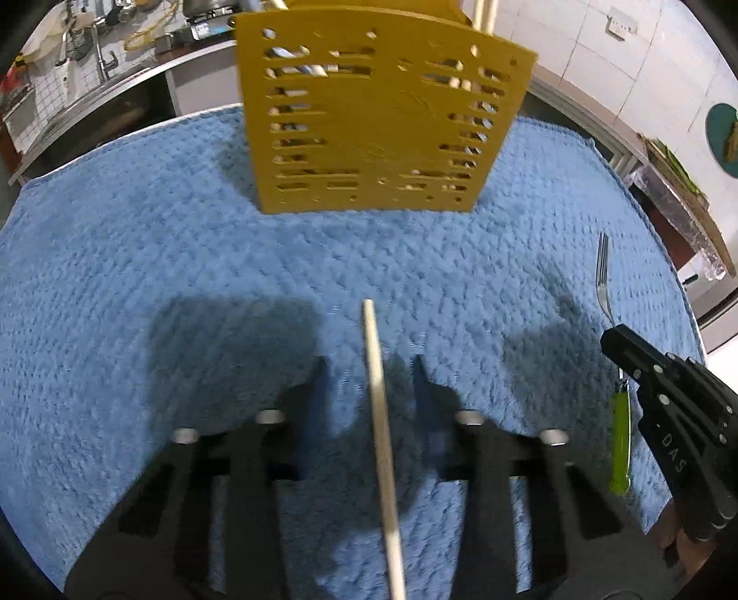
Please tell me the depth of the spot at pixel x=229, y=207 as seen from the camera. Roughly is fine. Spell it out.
One hundred seventy-six millimetres.
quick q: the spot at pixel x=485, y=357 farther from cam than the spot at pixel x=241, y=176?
No.
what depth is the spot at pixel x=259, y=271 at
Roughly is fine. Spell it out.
One hundred fifty-four millimetres.
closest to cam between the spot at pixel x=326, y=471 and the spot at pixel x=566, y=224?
The spot at pixel x=326, y=471.
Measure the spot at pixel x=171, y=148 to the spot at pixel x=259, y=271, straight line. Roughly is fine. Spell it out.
One hundred ninety-nine millimetres.
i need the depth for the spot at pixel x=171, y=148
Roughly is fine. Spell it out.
Two hundred nine millimetres.
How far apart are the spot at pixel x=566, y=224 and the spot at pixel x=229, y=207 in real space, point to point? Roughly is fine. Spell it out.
Two hundred eighty-five millimetres.
